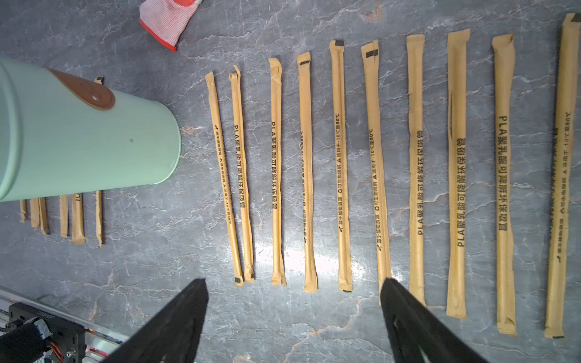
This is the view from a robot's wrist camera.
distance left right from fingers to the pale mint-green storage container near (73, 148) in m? left: 0.18 m
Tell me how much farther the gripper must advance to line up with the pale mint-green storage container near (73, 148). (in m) 0.09 m
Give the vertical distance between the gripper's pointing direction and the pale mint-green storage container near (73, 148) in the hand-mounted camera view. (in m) up: 0.03 m
